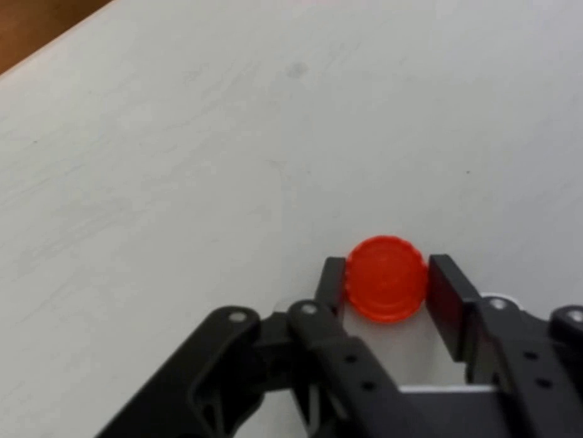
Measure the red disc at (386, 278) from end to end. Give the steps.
Physical size ≈ 3.1 cm
Edge pixels: (384, 322), (388, 236)
Size in the image = √((388 − 384)² + (322 − 236)²) = 86 px
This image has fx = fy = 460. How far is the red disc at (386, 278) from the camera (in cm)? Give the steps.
Depth = focal length × physical size ÷ size in the image = 460 × 3.1 ÷ 86 = 16.6 cm
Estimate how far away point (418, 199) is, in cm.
17.7
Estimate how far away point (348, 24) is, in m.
0.182
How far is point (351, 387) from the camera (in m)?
0.088
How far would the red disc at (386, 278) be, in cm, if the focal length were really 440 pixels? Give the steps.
Depth = focal length × physical size ÷ size in the image = 440 × 3.1 ÷ 86 = 15.9 cm
